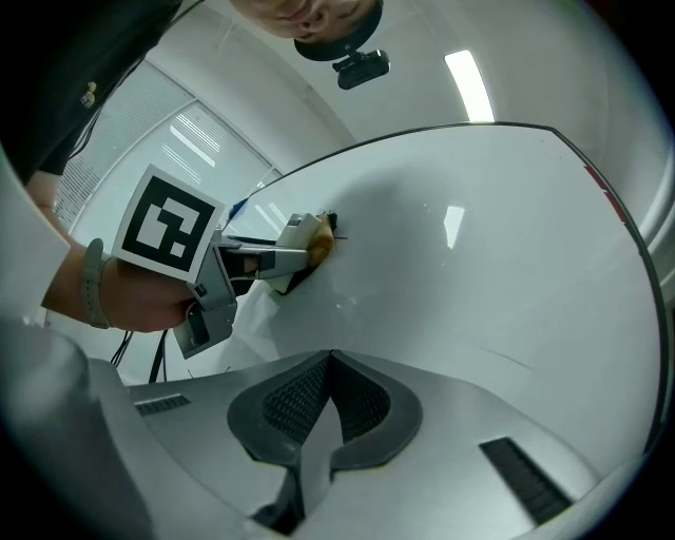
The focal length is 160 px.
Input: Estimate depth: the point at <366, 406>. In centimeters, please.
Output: ~6.5 cm.
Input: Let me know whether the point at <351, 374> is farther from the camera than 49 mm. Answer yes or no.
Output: Yes.
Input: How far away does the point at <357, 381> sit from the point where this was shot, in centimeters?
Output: ~7.2 cm.
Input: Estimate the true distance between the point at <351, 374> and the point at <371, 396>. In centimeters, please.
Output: ~1.7 cm.
